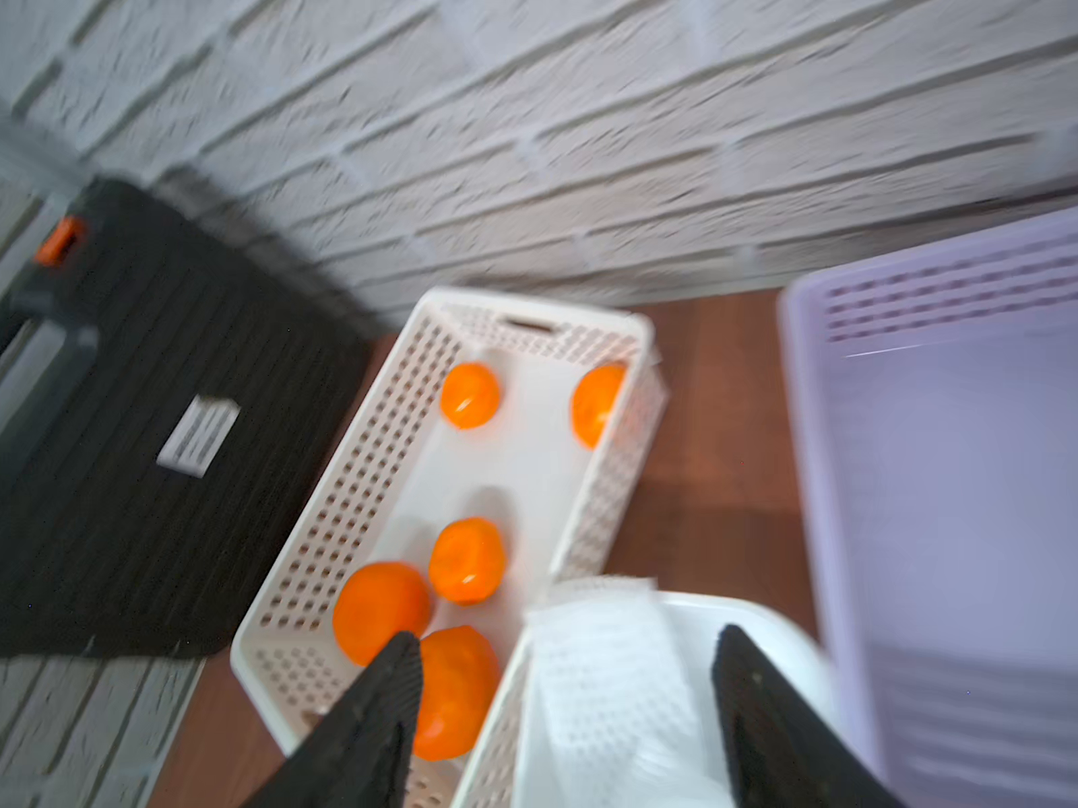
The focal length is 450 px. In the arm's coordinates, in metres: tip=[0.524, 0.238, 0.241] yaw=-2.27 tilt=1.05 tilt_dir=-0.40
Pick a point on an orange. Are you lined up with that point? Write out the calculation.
Orange: at (460, 663)
Where the gripper would land, going straight down: (747, 666)
Offset right in the image ≈ -0.167 m
Offset up in the image ≈ 0.001 m
Image right, in the arm's axes = (cos(yaw), sin(yaw)) = (cos(-2.27), sin(-2.27)) = (-0.644, -0.765)
Image up, in the arm's axes = (-sin(yaw), cos(yaw)) = (0.765, -0.644)
Move = offset right · image right + offset up · image up = -0.167 · (-0.644, -0.765) + 0.001 · (0.765, -0.644) = (0.108, 0.127) m
New position = tip + move = (0.524, 0.238) + (0.108, 0.127) = (0.632, 0.365) m
Distance to move = √(0.108² + 0.127²) = 0.167 m
Lined up (within 0.02 m)? 0.167 ≥ 0.02, so no
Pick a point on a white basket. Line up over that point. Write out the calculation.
White basket: at (411, 475)
Where the gripper would land, going straight down: (747, 666)
Offset right in the image ≈ -0.297 m
Offset up in the image ≈ 0.157 m
Image right, in the arm's axes = (cos(yaw), sin(yaw)) = (cos(-2.27), sin(-2.27)) = (-0.644, -0.765)
Image up, in the arm's axes = (-sin(yaw), cos(yaw)) = (0.765, -0.644)
Move = offset right · image right + offset up · image up = -0.297 · (-0.644, -0.765) + 0.157 · (0.765, -0.644) = (0.311, 0.126) m
New position = tip + move = (0.524, 0.238) + (0.311, 0.126) = (0.835, 0.364) m
Distance to move = √(0.311² + 0.126²) = 0.336 m
Lined up already (within 0.02 m)? 0.336 ≥ 0.02, so no
